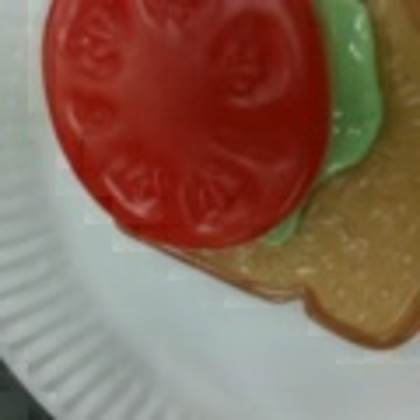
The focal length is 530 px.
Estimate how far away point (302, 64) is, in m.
0.097
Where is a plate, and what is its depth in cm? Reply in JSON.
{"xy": [96, 323], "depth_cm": 17.8}
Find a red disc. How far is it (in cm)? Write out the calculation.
Pixel: (194, 124)
Edges: (57, 124), (327, 124)
Span in the image = 327 − 57 = 270 px
Real span ≈ 6.0 cm
Depth = focal length × real span ÷ span in the image = 530 × 6.0 ÷ 270 = 11.8 cm
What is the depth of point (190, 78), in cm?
10.5
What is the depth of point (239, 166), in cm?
10.8
